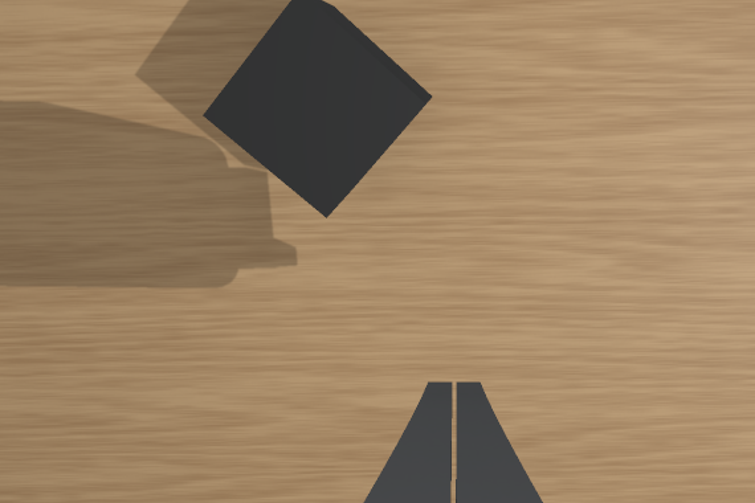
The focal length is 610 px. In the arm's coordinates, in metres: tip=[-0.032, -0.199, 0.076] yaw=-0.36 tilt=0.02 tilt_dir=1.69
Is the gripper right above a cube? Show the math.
Cube: pixel (317, 102)
Where the gripper would land: (456, 287)
Error right in the image ≈ -0.030 m
Error up in the image ≈ 0.053 m
Image right, in the arm's axes = (cos(yaw), sin(yaw)) = (cos(-0.36), sin(-0.36)) = (0.936, -0.352)
Image up, in the arm's axes = (-sin(yaw), cos(yaw)) = (0.352, 0.936)
Move = error right × image right + error up × image up = -0.030 × (0.936, -0.352) + 0.053 × (0.352, 0.936) = (-0.009, 0.060) m
Goal = tip + move = (-0.032, -0.199) + (-0.009, 0.060) = (-0.041, -0.139) m
Length of the move = √((-0.009)² + 0.060²) = 0.061 m
Lined up (within 0.02 m)? 0.061 ≥ 0.02, so no
